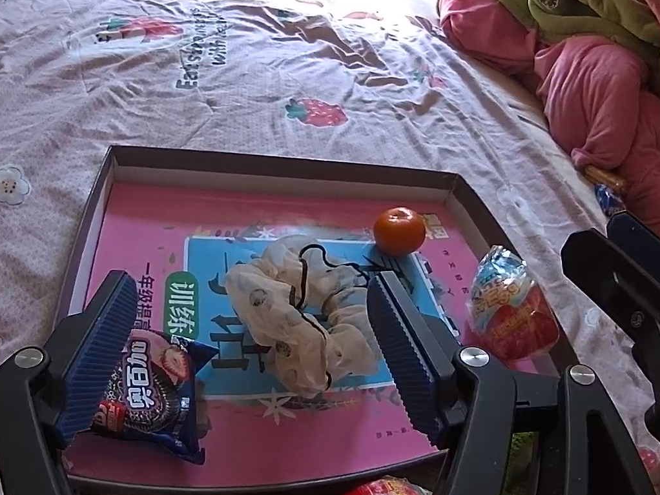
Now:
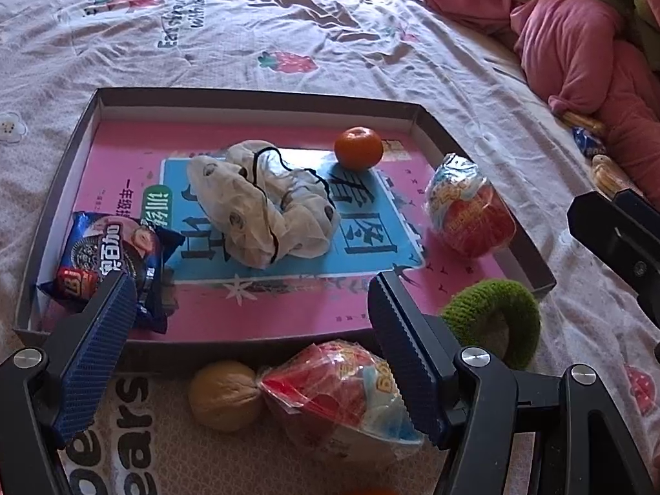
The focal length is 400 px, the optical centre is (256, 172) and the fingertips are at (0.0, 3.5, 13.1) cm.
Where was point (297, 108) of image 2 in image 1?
[331, 177]
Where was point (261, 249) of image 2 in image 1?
[305, 369]
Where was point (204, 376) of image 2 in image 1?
out of view
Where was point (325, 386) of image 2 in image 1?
out of view
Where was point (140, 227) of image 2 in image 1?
[170, 346]
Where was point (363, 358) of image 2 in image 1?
out of view
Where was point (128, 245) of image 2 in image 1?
[158, 368]
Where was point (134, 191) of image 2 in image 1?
[155, 279]
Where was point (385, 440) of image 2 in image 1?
out of view
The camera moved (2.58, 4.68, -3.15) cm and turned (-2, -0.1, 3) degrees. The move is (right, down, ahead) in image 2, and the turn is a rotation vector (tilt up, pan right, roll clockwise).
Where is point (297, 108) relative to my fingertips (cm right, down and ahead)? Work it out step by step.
Match in image 1: (331, 177)
Lens distortion: small
Without the rotation = (331, 177) rotated by (2, 0.1, -3) degrees = (332, 159)
Disparity in y = 159 - 108 = 51 px
Pixels from centre = 159 - 172 = -13 px
Depth = (focal length * move down - pixels from centre * move ahead) / disparity = (400 * 4.68 - (-13) * (-3.15)) / 51 = (1872 - 40.95) / 51 = 1831.05 / 51 = 35.9 cm
Right of the camera = (x - centre x) * depth / focal length = (297 - 256) * 35.9 / 400 = 3.7 cm
Down from the camera = (y - centre y) * depth / focal length = (108 - 172) * 35.9 / 400 = -5.7 cm
Offset = (right, down, depth) - fingertips = (3.7, -5.7, 35.9) - (0.0, 3.5, 13.1) = (3.7, -9.2, 22.8) cm
Between the fingers? no
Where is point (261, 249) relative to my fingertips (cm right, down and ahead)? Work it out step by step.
Match in image 1: (305, 369)
Lens distortion: too large to triangulate
Depth: about 18.2 cm
Right of the camera = (x - centre x) * depth / focal length = (261 - 256) * 18.2 / 400 = 0.2 cm
Down from the camera = (y - centre y) * depth / focal length = (249 - 172) * 18.2 / 400 = 3.5 cm
Offset = (right, down, depth) - fingertips = (0.2, 3.5, 18.2) - (0.0, 3.5, 13.1) = (0.2, 0.0, 5.1) cm
Between the fingers? no
